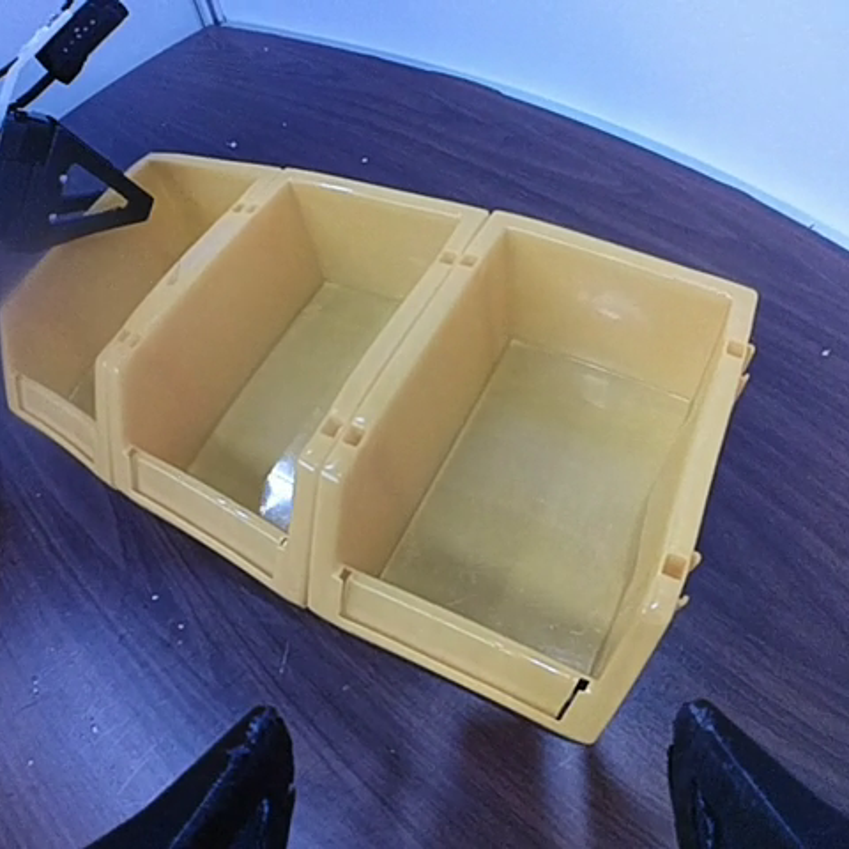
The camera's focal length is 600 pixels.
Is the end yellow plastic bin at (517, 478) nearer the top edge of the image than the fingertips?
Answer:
Yes.
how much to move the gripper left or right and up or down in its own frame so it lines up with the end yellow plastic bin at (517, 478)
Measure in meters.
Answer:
It's 0.018 m to the right and 0.046 m down in the gripper's frame.
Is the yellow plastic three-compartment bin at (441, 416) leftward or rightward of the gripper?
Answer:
That's left.
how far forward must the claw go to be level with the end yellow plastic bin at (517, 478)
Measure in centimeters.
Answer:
Around 17.6 cm to go.
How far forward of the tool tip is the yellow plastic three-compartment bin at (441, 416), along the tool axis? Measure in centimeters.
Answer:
17.1 cm.
